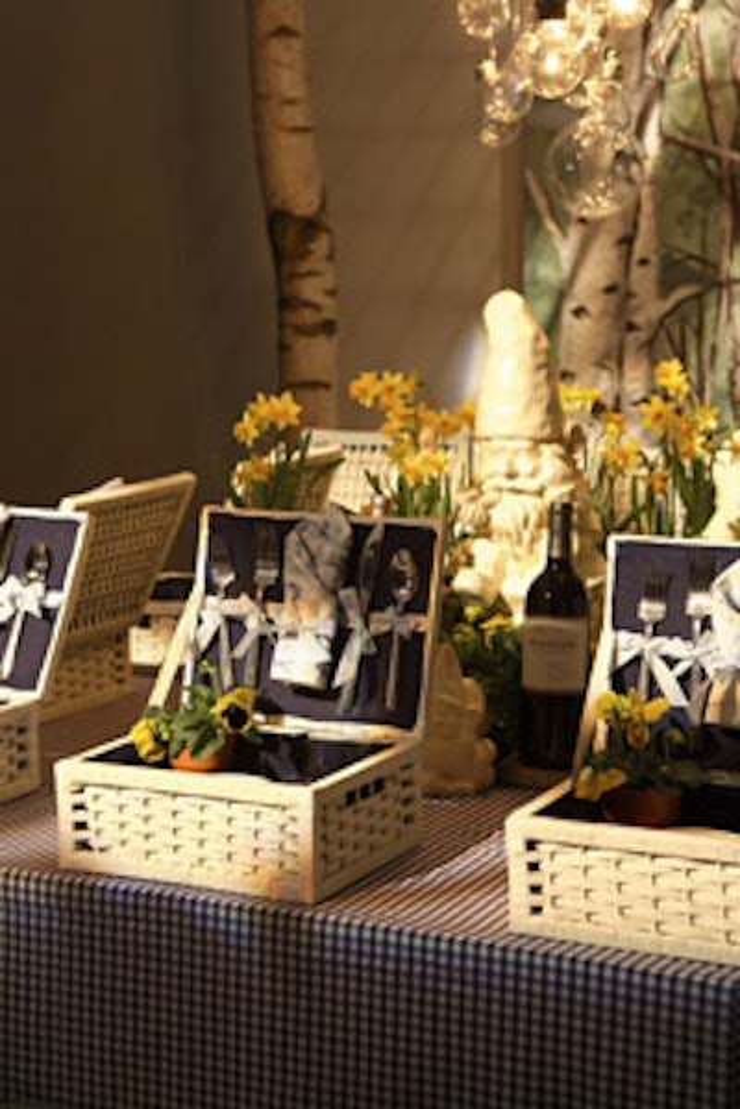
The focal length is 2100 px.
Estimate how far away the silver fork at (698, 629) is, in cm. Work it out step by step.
Edge pixels: (701, 553), (692, 703)
True size: about 17.4 cm
Size in the image = sqrt((701 - 692)^2 + (703 - 553)^2) = 150 px
Distance = focal length * true size / size in the image = 2100 * 17.4 / 150 = 243.6 cm
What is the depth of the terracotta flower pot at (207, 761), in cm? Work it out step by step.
Edge pixels: (171, 767), (235, 749)
True size: about 7.5 cm
Size in the image = sqrt((235 - 171)^2 + (767 - 749)^2) = 66 px
Distance = focal length * true size / size in the image = 2100 * 7.5 / 66 = 238.6 cm
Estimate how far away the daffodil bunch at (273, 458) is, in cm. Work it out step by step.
Edge pixels: (283, 391), (283, 510)
True size: about 17.5 cm
Size in the image = 510 - 391 = 119 px
Distance = focal length * true size / size in the image = 2100 * 17.5 / 119 = 308.8 cm
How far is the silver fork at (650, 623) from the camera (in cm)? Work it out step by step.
Edge pixels: (661, 575), (638, 692)
True size: about 13.9 cm
Size in the image = sqrt((661 - 638)^2 + (692 - 575)^2) = 119 px
Distance = focal length * true size / size in the image = 2100 * 13.9 / 119 = 245.3 cm
